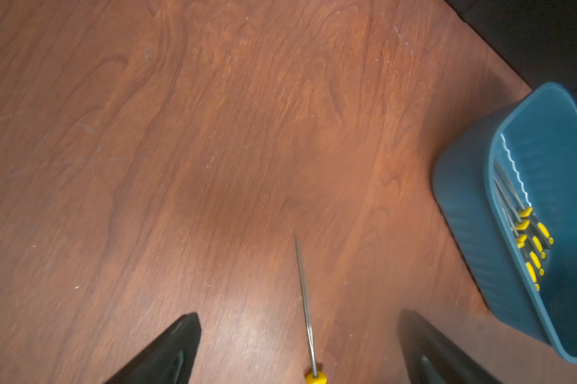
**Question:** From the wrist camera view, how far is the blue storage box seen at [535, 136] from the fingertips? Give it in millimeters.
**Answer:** 343 millimeters

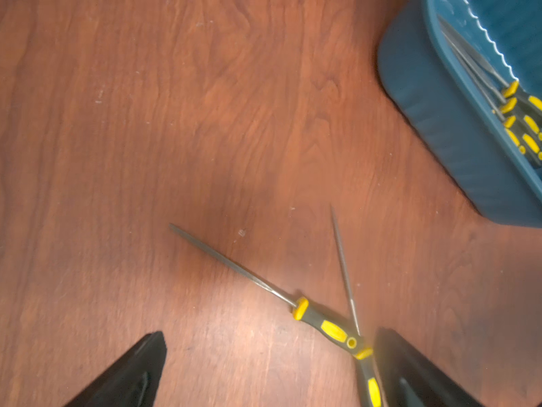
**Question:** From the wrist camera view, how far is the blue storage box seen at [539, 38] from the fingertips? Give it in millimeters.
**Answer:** 359 millimeters

